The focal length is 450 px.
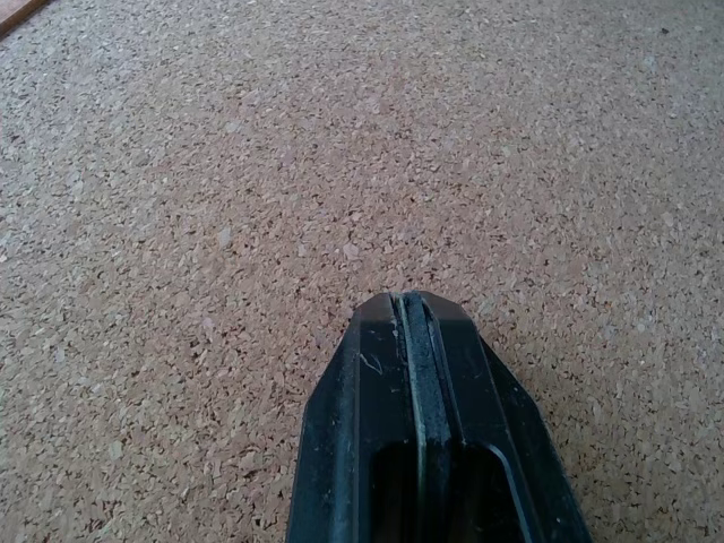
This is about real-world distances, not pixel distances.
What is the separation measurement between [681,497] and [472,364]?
2.42 inches

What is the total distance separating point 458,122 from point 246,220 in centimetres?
7.0

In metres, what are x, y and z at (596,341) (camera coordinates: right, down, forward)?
(0.055, 0.016, 0.105)

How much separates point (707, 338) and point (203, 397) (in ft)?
0.387

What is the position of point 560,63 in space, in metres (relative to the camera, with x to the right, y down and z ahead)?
(0.067, -0.071, 0.150)

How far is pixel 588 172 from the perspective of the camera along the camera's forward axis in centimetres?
12.8

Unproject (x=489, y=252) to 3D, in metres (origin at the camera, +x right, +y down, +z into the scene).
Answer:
(0.032, -0.005, 0.115)

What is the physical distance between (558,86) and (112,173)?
0.455ft

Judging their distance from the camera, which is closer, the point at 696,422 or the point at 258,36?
the point at 696,422

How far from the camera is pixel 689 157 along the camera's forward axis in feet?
0.434

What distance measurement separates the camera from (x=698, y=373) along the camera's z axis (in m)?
0.102

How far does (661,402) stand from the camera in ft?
0.324

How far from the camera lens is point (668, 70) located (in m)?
0.150

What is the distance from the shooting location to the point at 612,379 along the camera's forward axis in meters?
0.101

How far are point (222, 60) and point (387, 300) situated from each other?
0.346 feet

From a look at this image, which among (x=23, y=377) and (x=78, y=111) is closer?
(x=23, y=377)

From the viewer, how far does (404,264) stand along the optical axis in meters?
0.113

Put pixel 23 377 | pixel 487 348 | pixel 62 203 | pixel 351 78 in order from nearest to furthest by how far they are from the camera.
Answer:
1. pixel 487 348
2. pixel 23 377
3. pixel 62 203
4. pixel 351 78

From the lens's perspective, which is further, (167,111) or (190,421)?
(167,111)

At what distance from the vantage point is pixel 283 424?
0.093m

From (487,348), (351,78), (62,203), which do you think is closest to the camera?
(487,348)

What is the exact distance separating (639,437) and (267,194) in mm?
106

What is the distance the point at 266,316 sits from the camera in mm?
105
